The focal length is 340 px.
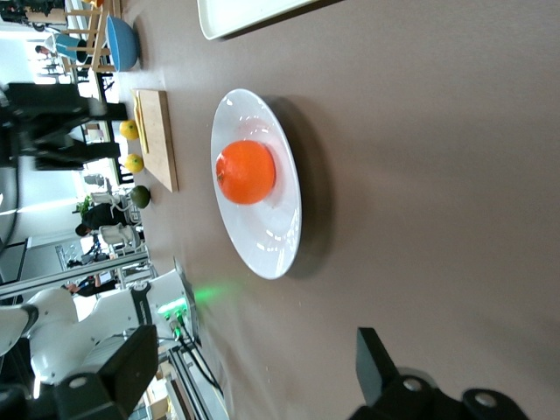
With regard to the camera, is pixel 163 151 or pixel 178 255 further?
pixel 178 255

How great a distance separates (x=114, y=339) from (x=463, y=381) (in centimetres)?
93.8

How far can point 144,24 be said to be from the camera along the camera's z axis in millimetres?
781

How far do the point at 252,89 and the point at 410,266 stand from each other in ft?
0.916

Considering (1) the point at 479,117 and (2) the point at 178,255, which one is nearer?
(1) the point at 479,117

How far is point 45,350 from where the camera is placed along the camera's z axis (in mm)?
795

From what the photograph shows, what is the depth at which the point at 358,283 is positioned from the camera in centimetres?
31.7

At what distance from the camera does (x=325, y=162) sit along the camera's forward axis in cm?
32.0

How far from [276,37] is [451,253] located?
267 millimetres

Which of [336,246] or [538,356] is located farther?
[336,246]

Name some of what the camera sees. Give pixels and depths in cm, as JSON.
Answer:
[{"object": "plate", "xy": [270, 237], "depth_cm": 42.7}, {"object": "orange", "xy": [246, 171], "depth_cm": 36.9}]

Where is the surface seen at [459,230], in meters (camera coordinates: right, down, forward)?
(0.115, 0.012, 0.217)

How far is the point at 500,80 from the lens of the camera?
0.179 metres

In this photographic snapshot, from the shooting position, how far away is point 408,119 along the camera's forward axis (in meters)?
0.233

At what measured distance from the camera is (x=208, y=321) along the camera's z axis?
852 mm

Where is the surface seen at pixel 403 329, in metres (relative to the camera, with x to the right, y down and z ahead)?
(0.100, 0.097, 0.278)

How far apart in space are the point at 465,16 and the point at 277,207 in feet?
0.879

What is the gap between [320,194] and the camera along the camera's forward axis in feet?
1.109
